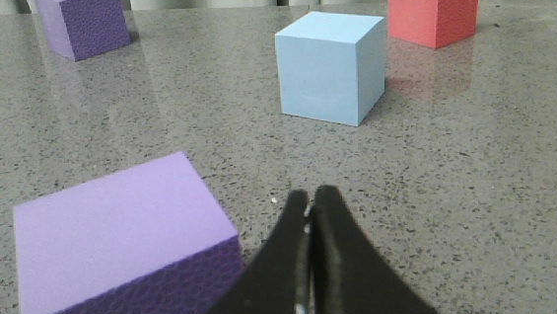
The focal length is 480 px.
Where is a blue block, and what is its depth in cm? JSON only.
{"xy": [329, 53], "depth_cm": 32.0}
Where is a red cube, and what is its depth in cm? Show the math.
Pixel: (432, 2)
Endpoints: (388, 5), (476, 11)
Size in pixels = sqrt((476 - 388)^2 + (11 - 5)^2) = 88 px
Real size ≈ 8.4 cm
Depth = focal length * real size / size in pixels = 480 * 8.4 / 88 = 45.8 cm
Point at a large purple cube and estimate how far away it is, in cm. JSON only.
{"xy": [128, 252], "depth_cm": 14.8}
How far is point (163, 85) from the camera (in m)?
0.416
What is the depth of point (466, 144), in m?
0.303
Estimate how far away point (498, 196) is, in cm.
25.5
